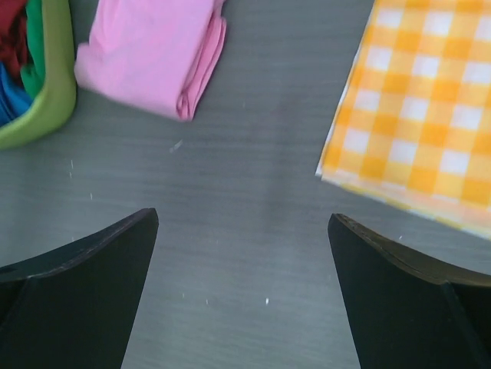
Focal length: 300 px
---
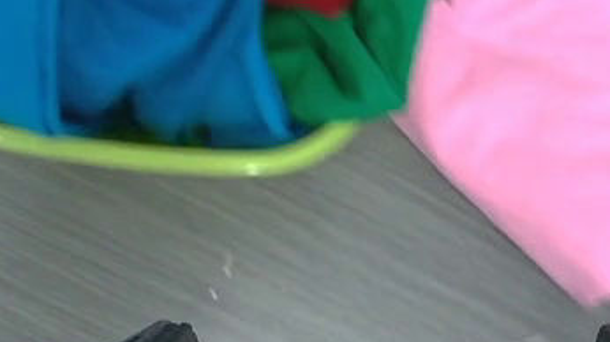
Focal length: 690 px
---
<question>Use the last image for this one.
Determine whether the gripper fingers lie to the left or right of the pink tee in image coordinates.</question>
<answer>left</answer>
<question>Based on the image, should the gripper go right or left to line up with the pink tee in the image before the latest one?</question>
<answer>left</answer>
